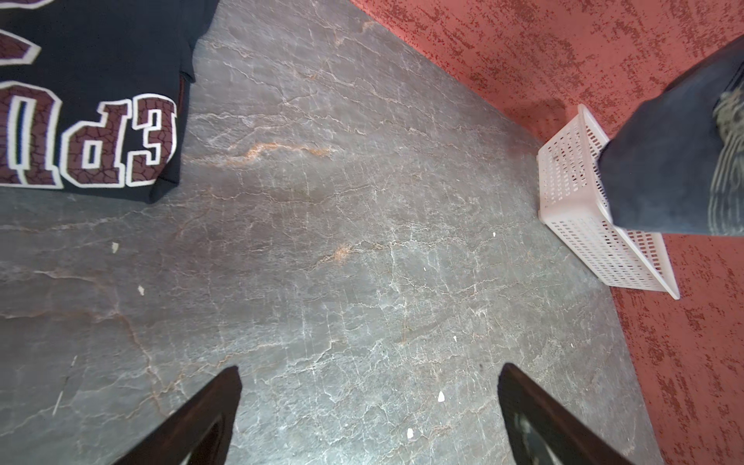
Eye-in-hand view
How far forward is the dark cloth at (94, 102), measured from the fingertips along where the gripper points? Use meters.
0.107 m
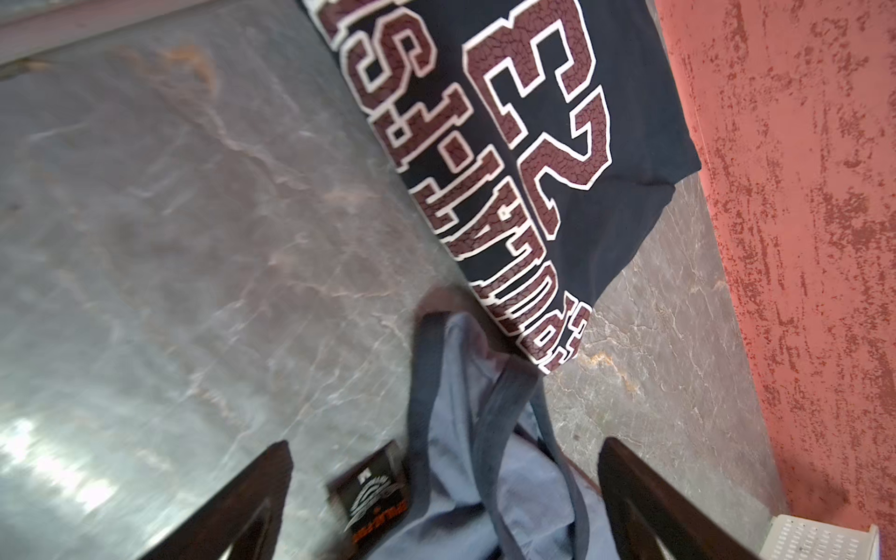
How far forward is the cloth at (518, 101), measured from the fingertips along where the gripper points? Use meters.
0.150 m
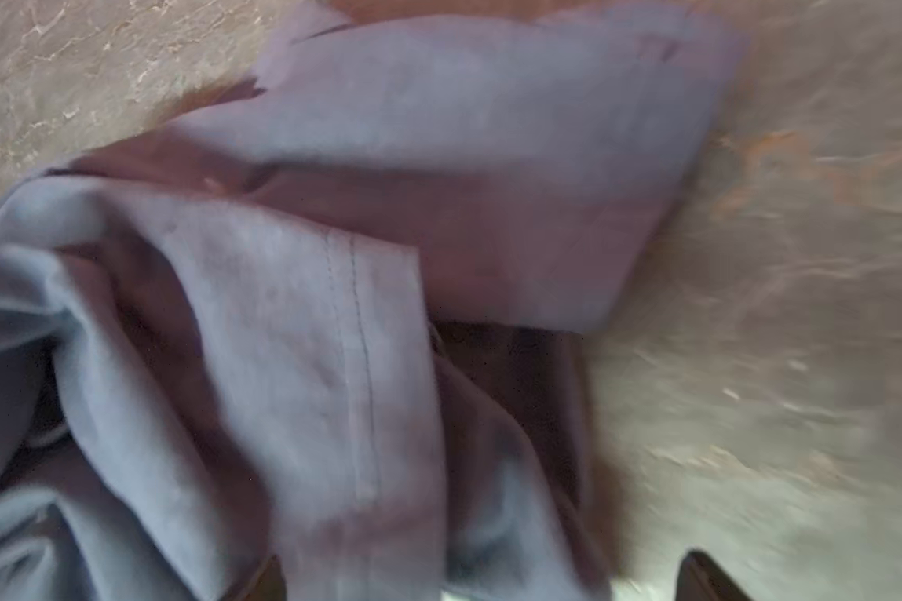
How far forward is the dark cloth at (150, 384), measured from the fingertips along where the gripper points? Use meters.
0.047 m
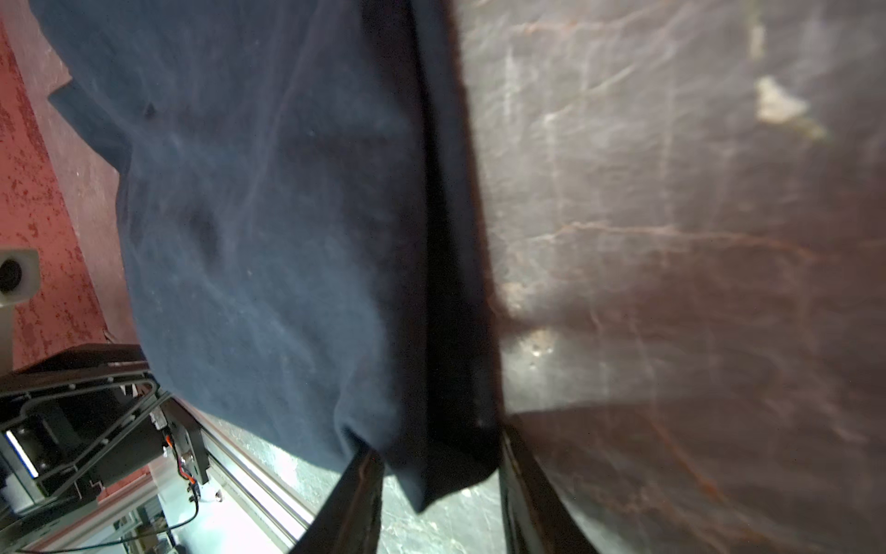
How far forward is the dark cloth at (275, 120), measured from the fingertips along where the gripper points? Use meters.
0.030 m
